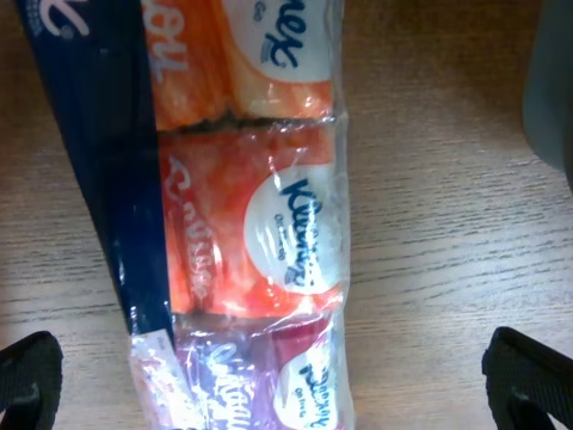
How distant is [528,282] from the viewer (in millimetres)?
180

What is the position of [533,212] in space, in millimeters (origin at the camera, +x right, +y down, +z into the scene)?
(106, -1, 165)

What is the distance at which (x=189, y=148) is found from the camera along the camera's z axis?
3.45 inches

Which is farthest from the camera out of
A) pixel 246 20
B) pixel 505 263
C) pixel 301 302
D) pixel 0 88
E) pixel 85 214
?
pixel 505 263

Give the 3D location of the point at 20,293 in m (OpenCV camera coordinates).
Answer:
(-0.114, 0.034, 0.167)

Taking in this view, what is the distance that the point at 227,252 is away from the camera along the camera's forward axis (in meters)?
0.098

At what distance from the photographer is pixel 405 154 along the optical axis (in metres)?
0.151

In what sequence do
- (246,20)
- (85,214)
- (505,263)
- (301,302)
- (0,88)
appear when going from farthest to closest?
1. (505,263)
2. (85,214)
3. (0,88)
4. (301,302)
5. (246,20)

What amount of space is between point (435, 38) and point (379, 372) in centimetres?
15.6

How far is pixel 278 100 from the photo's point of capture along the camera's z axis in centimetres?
8.5

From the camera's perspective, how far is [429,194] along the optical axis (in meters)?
0.158

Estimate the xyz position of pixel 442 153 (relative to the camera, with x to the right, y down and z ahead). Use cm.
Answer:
(6.1, -2.4, 15.1)

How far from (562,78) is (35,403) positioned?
0.172 meters

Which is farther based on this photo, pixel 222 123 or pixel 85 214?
pixel 85 214

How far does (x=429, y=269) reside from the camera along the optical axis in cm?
17.4

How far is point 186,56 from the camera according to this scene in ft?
0.265

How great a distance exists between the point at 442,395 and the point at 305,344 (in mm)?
139

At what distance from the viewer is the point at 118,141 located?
8.7 cm

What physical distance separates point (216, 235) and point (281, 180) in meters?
0.021

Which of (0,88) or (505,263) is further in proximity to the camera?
(505,263)

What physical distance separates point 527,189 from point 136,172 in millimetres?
153

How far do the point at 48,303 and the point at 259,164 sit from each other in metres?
0.137

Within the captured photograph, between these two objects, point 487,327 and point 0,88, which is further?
point 487,327
